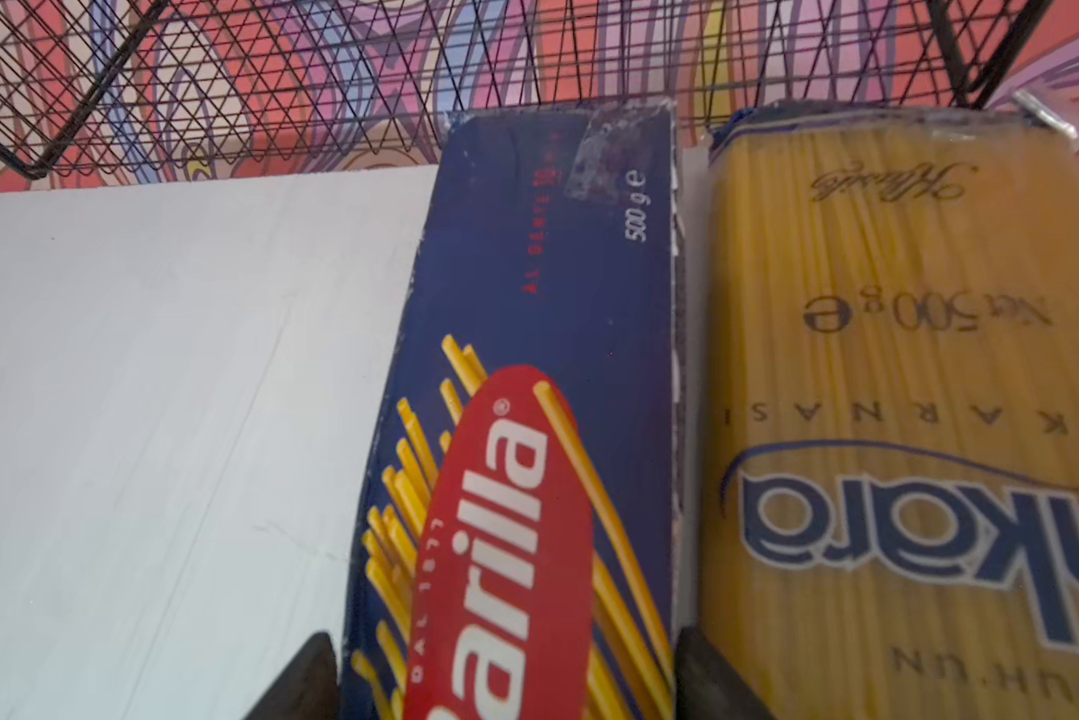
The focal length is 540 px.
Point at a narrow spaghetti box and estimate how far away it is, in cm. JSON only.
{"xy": [507, 625], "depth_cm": 9.0}
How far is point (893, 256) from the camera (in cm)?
12.4
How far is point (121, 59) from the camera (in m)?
0.281
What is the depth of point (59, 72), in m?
0.432
